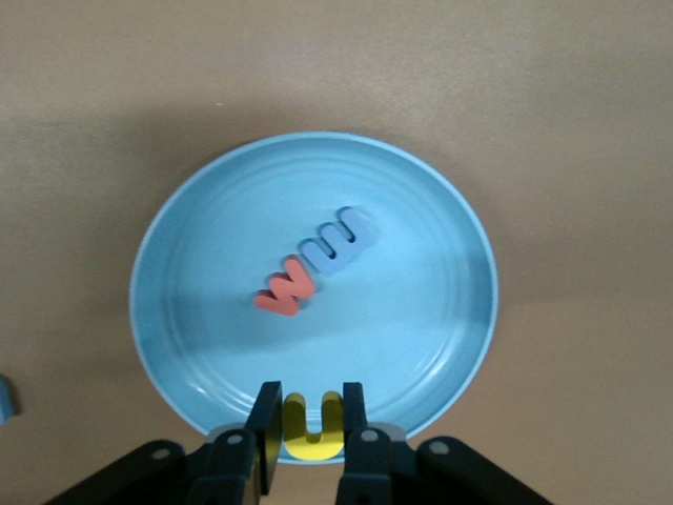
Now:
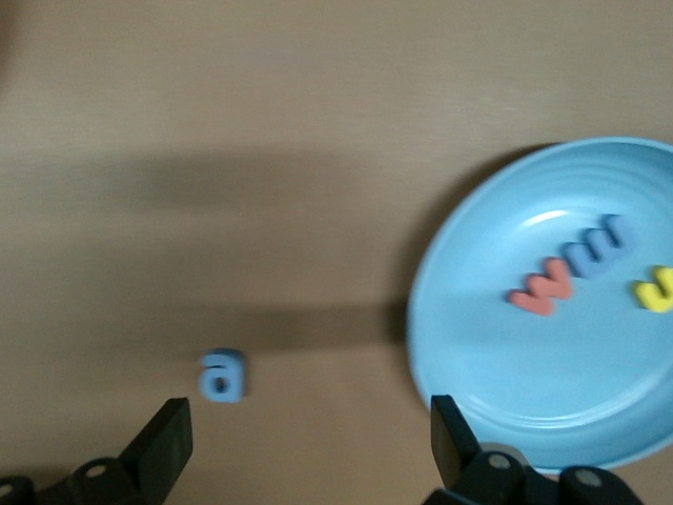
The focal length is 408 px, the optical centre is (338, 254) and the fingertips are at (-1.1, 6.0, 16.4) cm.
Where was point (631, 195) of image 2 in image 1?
[367, 185]
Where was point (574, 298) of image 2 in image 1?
[317, 296]
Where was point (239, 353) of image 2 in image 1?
[2, 377]
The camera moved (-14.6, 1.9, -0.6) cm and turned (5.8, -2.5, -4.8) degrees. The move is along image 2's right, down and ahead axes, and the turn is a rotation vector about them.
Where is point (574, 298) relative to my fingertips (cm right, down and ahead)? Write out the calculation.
Same point in image 1: (317, 296)
Lens distortion: small
Corrected for the turn = (317, 296) rotated by (-5.8, 2.5, 4.8) degrees = (329, 337)
Parallax in x = 329 − 574 = -245 px
Pixels from centre = 329 − 338 = -9 px
Depth = (focal length × move right − pixels from centre × move ahead) ÷ parallax = (408 × (-14.6) − (-9) × (-0.6)) ÷ (-245) = (-5956.8 − 5.4) ÷ (-245) = -5962.2 ÷ (-245) = 24.3 cm
Right of the camera ≈ 14.2 cm
Down from the camera ≈ 2.7 cm
From the fingertips = (right, down, depth) − fingertips = (14.2, 2.7, 24.3) − (-1.1, 6.0, 16.4) = (15.3, -3.3, 7.9) cm
Is that point where the fingertips would close? no
